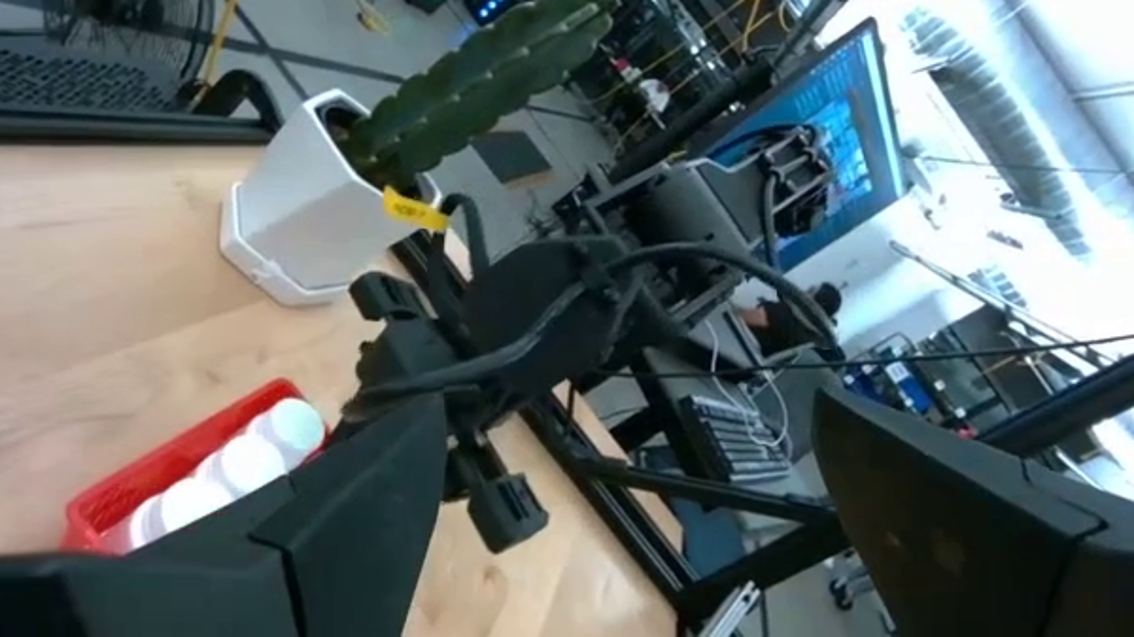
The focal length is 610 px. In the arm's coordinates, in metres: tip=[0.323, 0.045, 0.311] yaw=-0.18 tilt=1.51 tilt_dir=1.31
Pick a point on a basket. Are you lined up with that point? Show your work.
Basket: pixel (169, 467)
Spot straight below the gripper: below the picture
Offset right in the picture ≈ -0.024 m
Offset up in the picture ≈ 0.149 m
Picture right, in the arm's axes = (cos(yaw), sin(yaw)) = (cos(-0.18), sin(-0.18)) = (0.984, -0.179)
Picture up, in the arm's axes = (-sin(yaw), cos(yaw)) = (0.179, 0.984)
Move = offset right * picture right + offset up * picture up = -0.024 * (0.984, -0.179) + 0.149 * (0.179, 0.984) = (0.003, 0.151) m
Target = tip + move = (0.323, 0.045) + (0.003, 0.151) = (0.326, 0.196) m
Distance to move = sqrt(0.003^2 + 0.151^2) = 0.151 m
Lined up (within 0.02 m)? 0.151 >= 0.02, so no
